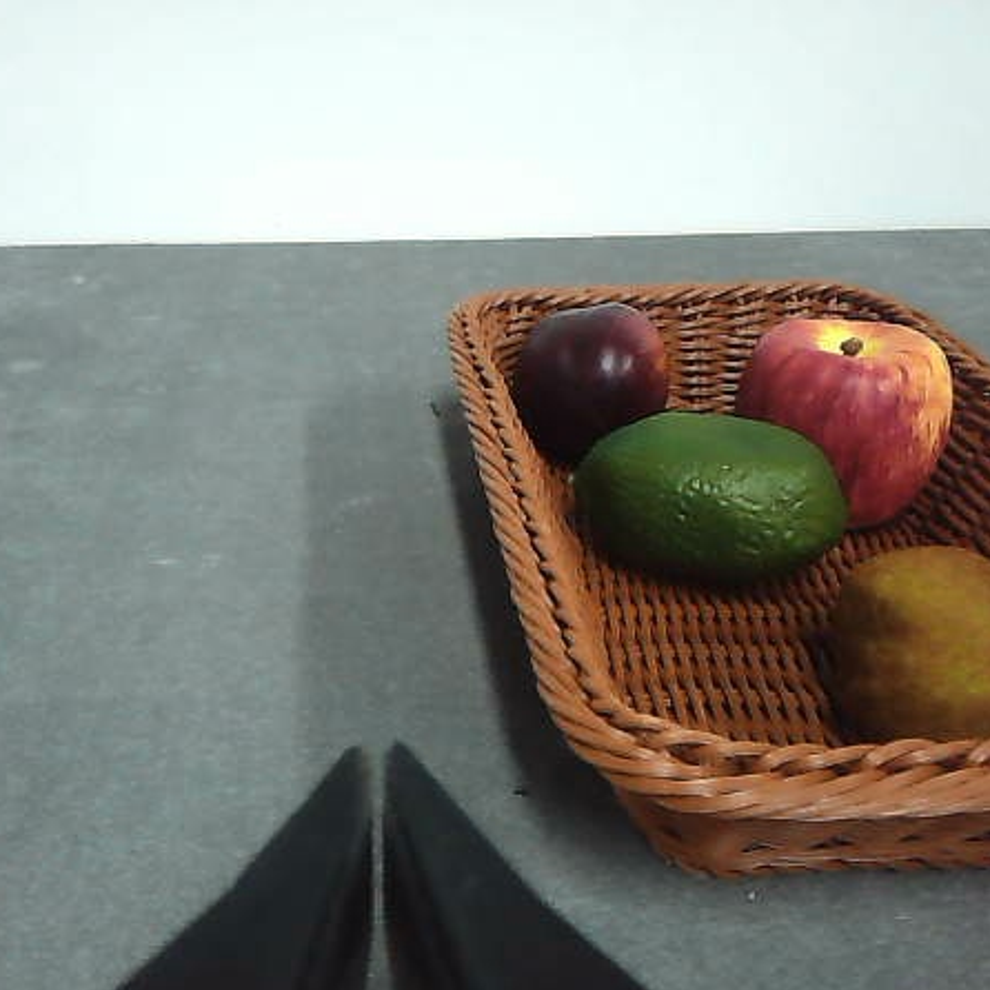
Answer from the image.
Query: Planning a pinch grasp: is the green fruit near 709,498 narrower than the 4 inches finger gap? Return a boolean.
Result: True
Query: What is the length of the green fruit near 709,498 at its widest or tallest, whichever is longer? No need to be exact.
Result: 3 inches
Query: The green fruit near 709,498 to the red-yellow apple near 862,387, how far? No need to be exact.
Result: 3 inches
